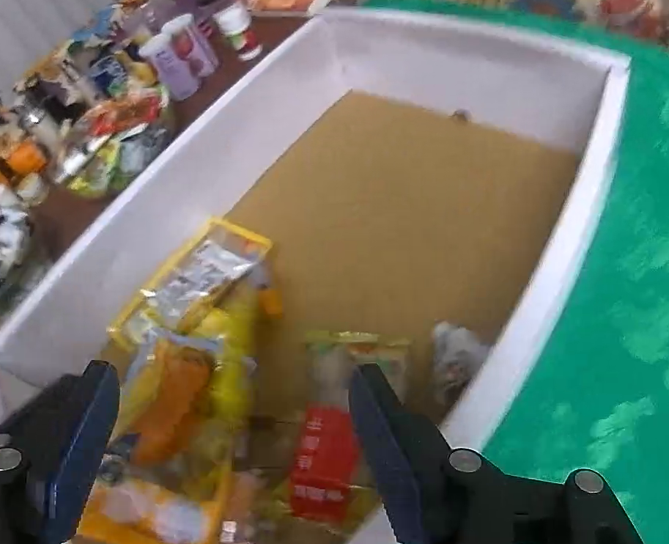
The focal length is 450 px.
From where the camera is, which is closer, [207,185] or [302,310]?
[302,310]

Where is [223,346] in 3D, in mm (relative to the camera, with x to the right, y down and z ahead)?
(-75, 52, 305)

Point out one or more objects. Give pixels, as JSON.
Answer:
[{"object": "red packet", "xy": [320, 465]}]

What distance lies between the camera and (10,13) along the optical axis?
5.889 ft

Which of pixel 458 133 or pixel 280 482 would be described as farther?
pixel 458 133

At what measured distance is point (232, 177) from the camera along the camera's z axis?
0.42 meters

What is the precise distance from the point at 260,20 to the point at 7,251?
67.6 cm

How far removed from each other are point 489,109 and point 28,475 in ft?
1.41

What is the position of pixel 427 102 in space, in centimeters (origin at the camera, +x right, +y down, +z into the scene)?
(10.1, -16.9, 43.5)

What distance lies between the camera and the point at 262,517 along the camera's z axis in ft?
0.83

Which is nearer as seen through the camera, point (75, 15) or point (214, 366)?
point (214, 366)

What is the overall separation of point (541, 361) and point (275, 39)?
29.25 inches

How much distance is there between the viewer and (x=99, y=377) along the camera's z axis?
93 millimetres

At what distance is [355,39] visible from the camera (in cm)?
42.5

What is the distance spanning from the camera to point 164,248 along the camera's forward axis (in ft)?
1.30

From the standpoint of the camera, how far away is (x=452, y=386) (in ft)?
0.91

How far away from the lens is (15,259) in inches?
21.42

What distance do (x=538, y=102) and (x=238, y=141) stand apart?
280 millimetres
